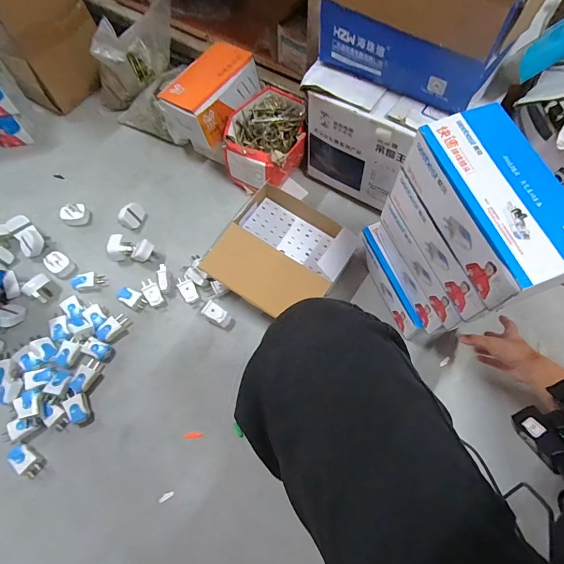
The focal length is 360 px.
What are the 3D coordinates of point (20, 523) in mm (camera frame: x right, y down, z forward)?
(-402, 375, 579)

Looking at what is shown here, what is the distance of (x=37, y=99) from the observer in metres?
0.888

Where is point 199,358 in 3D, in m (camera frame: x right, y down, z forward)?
(-0.148, 0.140, 0.663)

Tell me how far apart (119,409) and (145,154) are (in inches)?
21.82

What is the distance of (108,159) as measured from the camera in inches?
33.66

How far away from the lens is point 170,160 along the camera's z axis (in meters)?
0.850

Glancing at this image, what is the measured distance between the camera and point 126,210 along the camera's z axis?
756 mm

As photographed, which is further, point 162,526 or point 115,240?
point 115,240

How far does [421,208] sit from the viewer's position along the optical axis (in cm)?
46.5

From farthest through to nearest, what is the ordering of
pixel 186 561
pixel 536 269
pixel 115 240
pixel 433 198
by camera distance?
pixel 115 240, pixel 186 561, pixel 433 198, pixel 536 269

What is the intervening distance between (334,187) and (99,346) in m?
0.561

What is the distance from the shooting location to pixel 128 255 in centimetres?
76.0

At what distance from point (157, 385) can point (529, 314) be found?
0.710 metres

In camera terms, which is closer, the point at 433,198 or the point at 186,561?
the point at 433,198

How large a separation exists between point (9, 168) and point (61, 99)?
19.4cm

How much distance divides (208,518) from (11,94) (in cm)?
96.2

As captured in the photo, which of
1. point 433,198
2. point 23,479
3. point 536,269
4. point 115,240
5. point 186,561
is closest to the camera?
point 536,269

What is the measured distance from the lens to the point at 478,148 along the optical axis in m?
0.397

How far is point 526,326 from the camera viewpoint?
66.7 cm

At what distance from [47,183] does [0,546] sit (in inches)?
26.49

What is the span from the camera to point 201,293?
0.717 metres

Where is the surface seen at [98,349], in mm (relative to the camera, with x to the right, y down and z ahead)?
(-323, 122, 666)

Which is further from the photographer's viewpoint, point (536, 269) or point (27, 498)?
point (27, 498)
